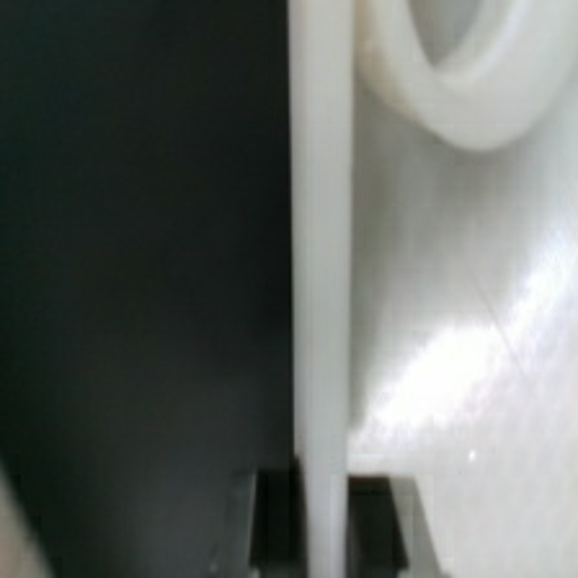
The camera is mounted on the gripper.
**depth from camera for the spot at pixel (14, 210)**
Depth: 10.0 cm.

